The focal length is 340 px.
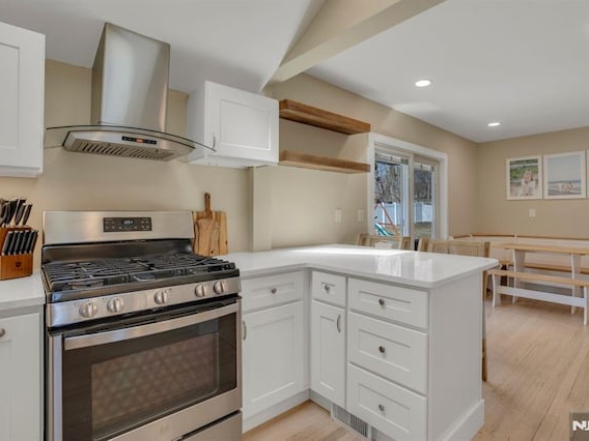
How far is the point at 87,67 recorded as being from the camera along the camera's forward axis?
1873 millimetres

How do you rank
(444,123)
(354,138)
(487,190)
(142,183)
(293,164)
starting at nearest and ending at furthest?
(142,183) → (293,164) → (354,138) → (444,123) → (487,190)

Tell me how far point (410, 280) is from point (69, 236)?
168cm

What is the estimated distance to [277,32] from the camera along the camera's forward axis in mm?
2051

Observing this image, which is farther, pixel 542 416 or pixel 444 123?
pixel 444 123

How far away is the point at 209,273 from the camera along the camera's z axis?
1.53m

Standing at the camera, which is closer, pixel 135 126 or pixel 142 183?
pixel 135 126

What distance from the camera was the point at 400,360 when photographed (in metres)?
1.57

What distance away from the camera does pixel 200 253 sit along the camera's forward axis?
222 cm

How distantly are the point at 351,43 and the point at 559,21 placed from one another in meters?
1.34

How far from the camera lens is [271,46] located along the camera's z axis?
2.12 meters

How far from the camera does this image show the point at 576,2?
190 cm

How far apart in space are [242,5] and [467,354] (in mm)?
2208

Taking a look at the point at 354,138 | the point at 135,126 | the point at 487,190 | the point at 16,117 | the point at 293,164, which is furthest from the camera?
the point at 487,190

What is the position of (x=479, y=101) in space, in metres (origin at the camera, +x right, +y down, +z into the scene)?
(1.97, -1.26, 3.54)

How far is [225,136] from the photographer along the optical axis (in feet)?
6.78

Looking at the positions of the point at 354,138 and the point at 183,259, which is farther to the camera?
the point at 354,138

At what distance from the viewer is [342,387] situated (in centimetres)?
185

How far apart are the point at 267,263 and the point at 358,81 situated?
1950mm

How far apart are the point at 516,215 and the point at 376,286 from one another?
469cm

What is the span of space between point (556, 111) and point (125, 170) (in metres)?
4.57

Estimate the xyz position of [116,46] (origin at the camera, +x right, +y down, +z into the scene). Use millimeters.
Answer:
(-885, -872, 1715)

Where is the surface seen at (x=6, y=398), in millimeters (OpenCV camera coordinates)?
(-970, 601, 1172)
